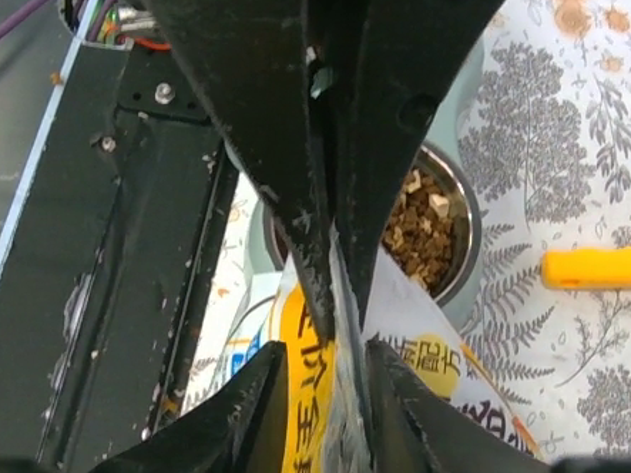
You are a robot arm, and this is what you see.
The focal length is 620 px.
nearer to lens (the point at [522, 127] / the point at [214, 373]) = point at [214, 373]
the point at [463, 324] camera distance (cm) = 40.5
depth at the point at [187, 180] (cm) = 43.9
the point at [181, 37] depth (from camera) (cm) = 8.7
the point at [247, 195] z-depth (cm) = 43.9
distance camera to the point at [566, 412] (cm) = 38.8
